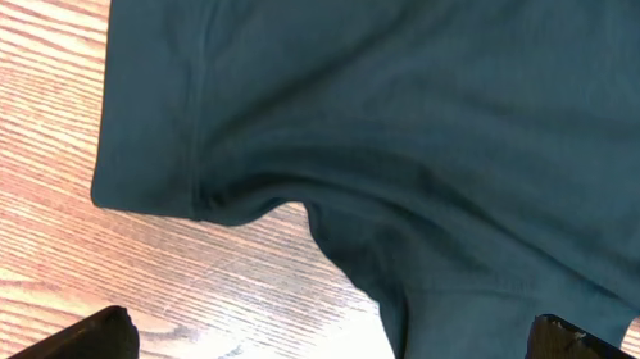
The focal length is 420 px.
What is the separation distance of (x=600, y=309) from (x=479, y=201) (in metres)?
0.096

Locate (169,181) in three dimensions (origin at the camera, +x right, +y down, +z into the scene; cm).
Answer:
(-8.7, 0.1, 24.4)

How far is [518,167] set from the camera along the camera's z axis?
23.0cm

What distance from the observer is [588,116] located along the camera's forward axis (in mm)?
224

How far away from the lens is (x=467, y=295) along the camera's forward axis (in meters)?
0.238

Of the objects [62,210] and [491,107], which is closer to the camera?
[491,107]

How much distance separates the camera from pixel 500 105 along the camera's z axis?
8.95 inches

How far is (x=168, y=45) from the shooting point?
0.236 metres

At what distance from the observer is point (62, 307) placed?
0.259 m

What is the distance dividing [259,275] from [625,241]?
21.1 cm

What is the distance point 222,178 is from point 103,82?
88mm

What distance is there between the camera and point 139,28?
23.6 centimetres

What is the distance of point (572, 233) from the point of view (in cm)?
23.2

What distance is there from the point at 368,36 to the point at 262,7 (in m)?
0.061

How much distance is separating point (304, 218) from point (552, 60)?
0.163m

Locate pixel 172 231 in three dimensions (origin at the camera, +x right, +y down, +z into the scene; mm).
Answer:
(-88, 31, 250)

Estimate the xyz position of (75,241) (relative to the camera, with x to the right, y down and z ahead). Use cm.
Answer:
(-14.8, 3.8, 25.4)

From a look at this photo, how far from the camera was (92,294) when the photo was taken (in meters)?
0.257

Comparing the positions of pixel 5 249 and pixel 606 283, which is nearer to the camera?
pixel 606 283

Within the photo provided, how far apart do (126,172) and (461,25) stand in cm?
20.7
